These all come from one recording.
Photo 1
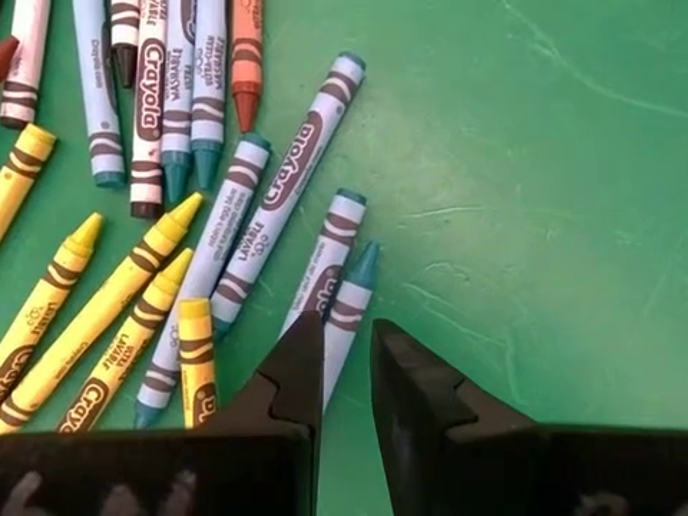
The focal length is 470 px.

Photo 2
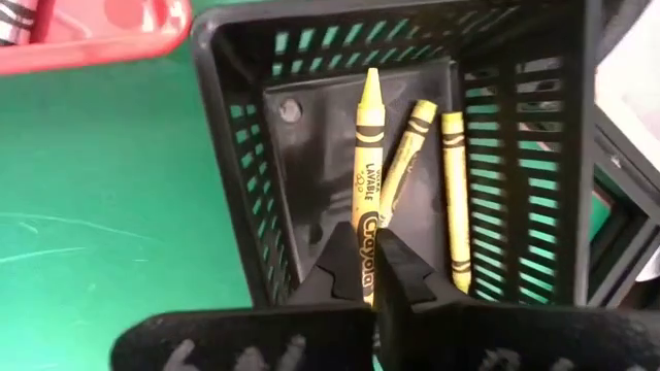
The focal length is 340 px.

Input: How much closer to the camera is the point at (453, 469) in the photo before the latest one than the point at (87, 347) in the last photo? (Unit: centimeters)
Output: 6.4 cm
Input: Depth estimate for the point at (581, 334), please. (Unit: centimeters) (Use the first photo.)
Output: ~11.9 cm
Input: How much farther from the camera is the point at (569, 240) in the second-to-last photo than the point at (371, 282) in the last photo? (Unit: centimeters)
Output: 2.6 cm
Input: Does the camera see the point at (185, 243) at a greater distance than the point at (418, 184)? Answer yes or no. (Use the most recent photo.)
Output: No
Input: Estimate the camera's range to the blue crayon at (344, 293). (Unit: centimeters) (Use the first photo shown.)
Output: ~11.8 cm
